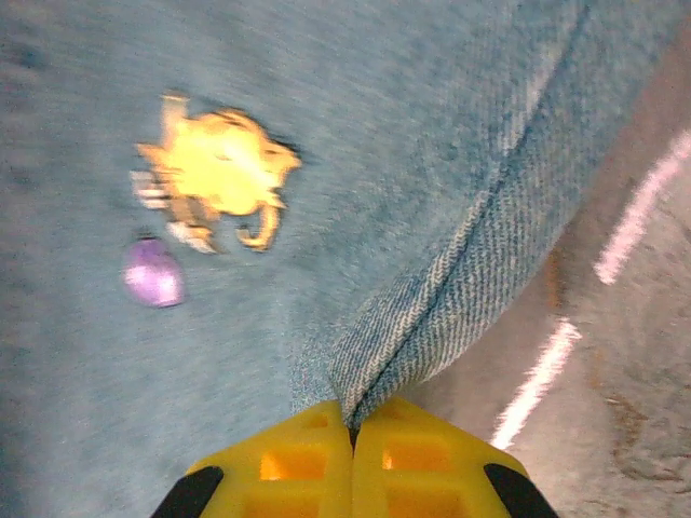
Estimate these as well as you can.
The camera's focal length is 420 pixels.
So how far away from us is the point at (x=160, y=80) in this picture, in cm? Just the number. 13
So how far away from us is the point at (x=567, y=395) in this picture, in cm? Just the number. 12
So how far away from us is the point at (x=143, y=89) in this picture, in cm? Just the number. 13
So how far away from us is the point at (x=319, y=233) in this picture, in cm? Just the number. 13
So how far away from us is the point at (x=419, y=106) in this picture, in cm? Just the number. 11
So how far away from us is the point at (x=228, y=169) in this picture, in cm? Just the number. 13
